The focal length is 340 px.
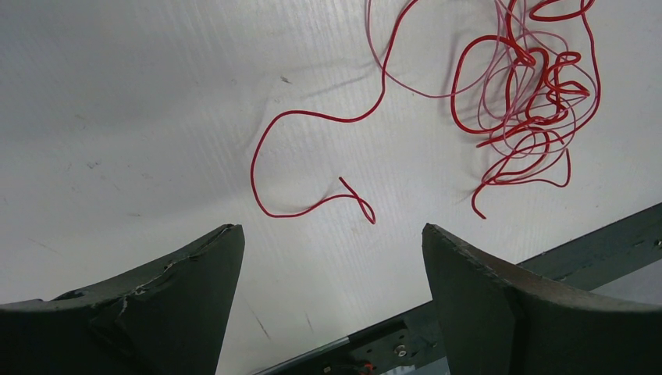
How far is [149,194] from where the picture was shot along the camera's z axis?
215mm

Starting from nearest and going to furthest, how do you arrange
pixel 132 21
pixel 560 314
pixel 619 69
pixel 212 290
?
1. pixel 560 314
2. pixel 212 290
3. pixel 132 21
4. pixel 619 69

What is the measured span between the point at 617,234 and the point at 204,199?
0.483m

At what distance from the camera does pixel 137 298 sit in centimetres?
7.1

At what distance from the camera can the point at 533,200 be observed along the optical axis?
332mm

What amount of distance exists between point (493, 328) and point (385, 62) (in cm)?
17.5

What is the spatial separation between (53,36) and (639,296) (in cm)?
77.9

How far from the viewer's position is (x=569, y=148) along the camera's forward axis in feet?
1.013

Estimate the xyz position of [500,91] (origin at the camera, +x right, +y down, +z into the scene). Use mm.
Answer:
(123, -74, 253)

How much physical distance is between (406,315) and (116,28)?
0.352m

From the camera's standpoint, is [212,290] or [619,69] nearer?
[212,290]

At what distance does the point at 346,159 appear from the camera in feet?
0.803

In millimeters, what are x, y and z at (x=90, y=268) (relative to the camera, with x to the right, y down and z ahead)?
(-169, 53, 230)

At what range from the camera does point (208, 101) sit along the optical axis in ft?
0.644

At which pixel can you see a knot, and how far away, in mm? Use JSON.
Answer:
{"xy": [531, 94], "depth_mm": 261}

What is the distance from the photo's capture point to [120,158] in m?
0.199

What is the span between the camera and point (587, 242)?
406mm

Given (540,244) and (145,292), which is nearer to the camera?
(145,292)
